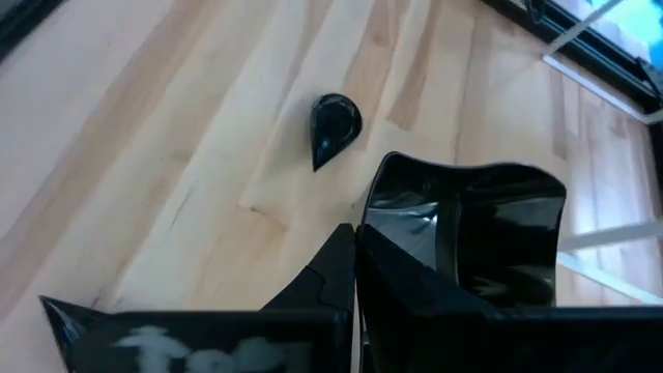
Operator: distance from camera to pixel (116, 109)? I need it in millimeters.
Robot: 250 millimeters
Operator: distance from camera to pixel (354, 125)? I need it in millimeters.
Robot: 311 millimeters
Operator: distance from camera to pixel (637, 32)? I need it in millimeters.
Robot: 628 millimeters
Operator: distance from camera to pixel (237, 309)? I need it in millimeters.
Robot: 234 millimeters
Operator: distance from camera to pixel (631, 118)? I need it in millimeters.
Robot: 524 millimeters
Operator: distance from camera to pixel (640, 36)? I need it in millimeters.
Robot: 628 millimeters
